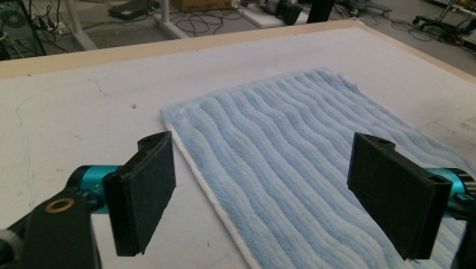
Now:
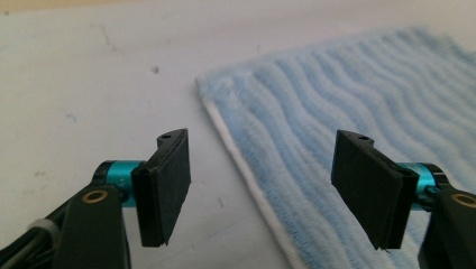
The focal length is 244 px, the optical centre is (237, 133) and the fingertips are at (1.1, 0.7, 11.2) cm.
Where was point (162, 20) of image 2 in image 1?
[138, 74]
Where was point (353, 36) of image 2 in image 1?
[273, 77]
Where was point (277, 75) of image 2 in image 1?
[215, 105]
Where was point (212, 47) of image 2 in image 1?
[172, 89]
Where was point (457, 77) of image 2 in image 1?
[343, 101]
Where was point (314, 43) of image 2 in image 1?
[245, 83]
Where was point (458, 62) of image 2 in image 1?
[345, 91]
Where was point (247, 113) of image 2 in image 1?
[193, 129]
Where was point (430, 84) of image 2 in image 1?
[322, 106]
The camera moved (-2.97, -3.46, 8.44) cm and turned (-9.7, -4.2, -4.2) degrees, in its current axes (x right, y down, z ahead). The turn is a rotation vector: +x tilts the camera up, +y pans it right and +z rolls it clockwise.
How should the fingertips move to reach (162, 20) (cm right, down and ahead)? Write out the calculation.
Match in image 1: (138, 74)
Lens distortion: small
With the camera's turn undone = (138, 74) rotated by (9.7, 4.2, 4.2) degrees = (159, 23)
Disparity in x = 159 − 162 = -3 px, too small to triangulate
Estimated depth ≈ 20.0 cm
Right of the camera = (x − centre x) × depth ÷ focal length = (162 − 237) × 20.0 ÷ 244 = -6.1 cm
Down from the camera = (y − centre y) × depth ÷ focal length = (20 − 133) × 20.0 ÷ 244 = -9.3 cm
Offset = (right, down, depth) − fingertips = (-6.1, -9.3, 20.0) − (1.1, 0.7, 11.2) = (-7.2, -10.0, 8.8) cm
Between the fingers? no
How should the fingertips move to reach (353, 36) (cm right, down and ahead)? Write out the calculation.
Match in image 1: (273, 77)
Lens distortion: small
With the camera's turn undone = (273, 77) rotated by (9.7, 4.2, 4.2) degrees = (300, 34)
Disparity in x = 300 − 353 = -53 px
Pixels from centre = 300 − 237 = 63 px
Depth = (focal length × move right − pixels from centre × move ahead) ÷ disparity = (244 × (-2.97) − 63 × 8.44) ÷ (-53) = (-724.68 − 531.72) ÷ (-53) = -1256.4 ÷ (-53) = 23.7 cm
Right of the camera ≈ 11.4 cm
Down from the camera ≈ -9.6 cm
Offset = (right, down, depth) − fingertips = (11.4, -9.6, 23.7) − (1.1, 0.7, 11.2) = (10.3, -10.3, 12.5) cm
Between the fingers? no
